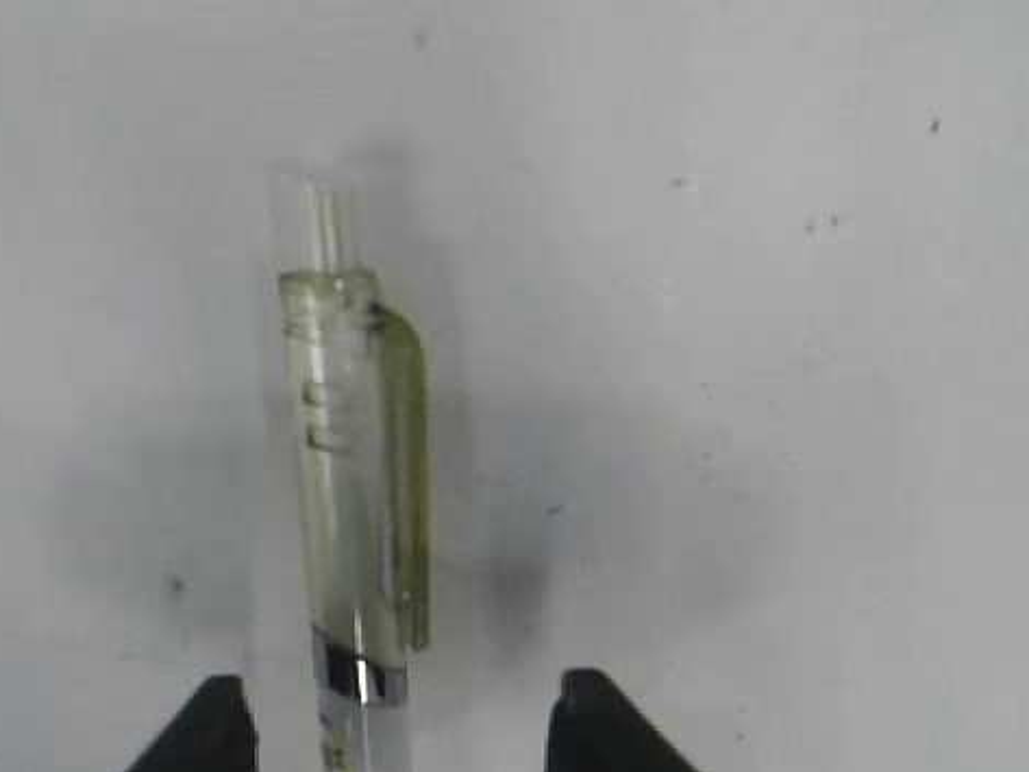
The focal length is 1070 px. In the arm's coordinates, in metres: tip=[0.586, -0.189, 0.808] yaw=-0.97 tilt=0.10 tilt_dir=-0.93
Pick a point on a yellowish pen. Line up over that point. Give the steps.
Yellowish pen: at (355, 653)
Spot straight below the gripper: (387, 662)
Gap right in the image: about -0.004 m
Gap up in the image: about 0.001 m
Image right, in the arm's axes = (cos(yaw), sin(yaw)) = (cos(-0.97), sin(-0.97)) = (0.565, -0.825)
Image up, in the arm's axes = (-sin(yaw), cos(yaw)) = (0.825, 0.565)
Move = gap right * image right + gap up * image up = -0.004 * (0.565, -0.825) + 0.001 * (0.825, 0.565) = (-0.001, 0.004) m
Goal = tip + move = (0.586, -0.189) + (-0.001, 0.004) = (0.585, -0.185) m
Length of the move = sqrt((-0.001)^2 + 0.004^2) = 0.004 m
Already lined up (within 0.02 m)? 0.004 < 0.02, so yes
